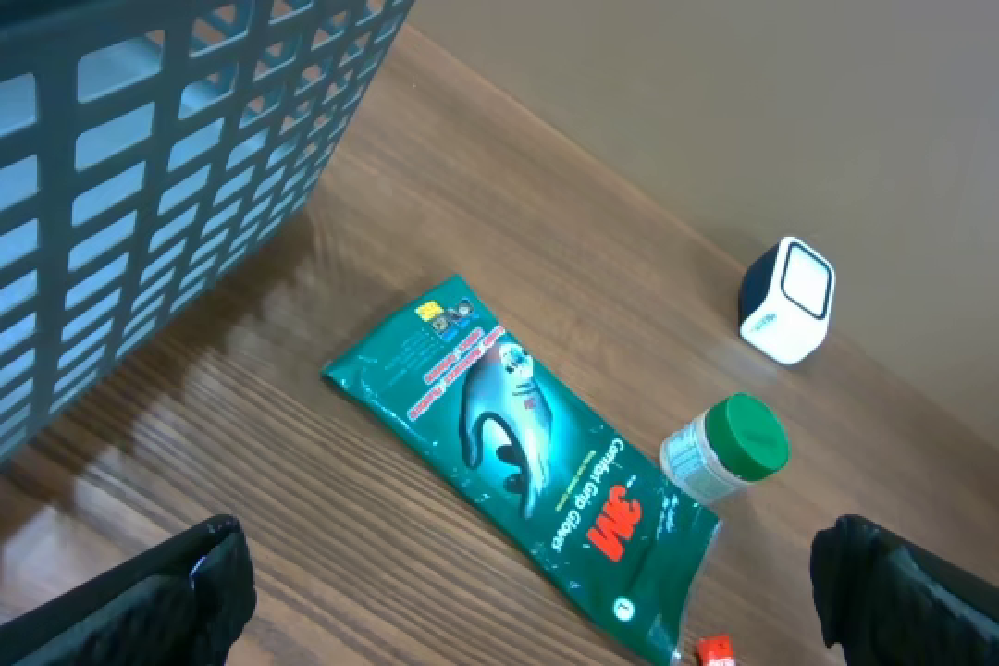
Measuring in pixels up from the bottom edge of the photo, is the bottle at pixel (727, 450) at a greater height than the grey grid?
no
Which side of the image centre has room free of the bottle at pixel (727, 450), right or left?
left
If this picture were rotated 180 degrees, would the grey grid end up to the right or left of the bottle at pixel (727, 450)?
right
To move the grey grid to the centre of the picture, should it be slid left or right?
right
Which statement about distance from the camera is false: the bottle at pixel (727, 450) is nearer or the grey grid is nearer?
the bottle is nearer
